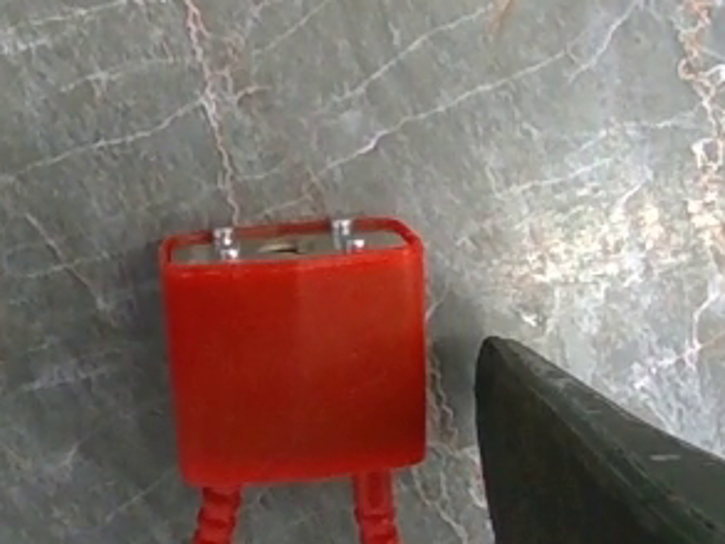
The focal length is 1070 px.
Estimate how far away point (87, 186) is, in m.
0.149
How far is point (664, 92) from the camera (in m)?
0.147
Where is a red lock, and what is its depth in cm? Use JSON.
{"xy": [288, 297], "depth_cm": 13.4}
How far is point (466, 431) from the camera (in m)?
0.157
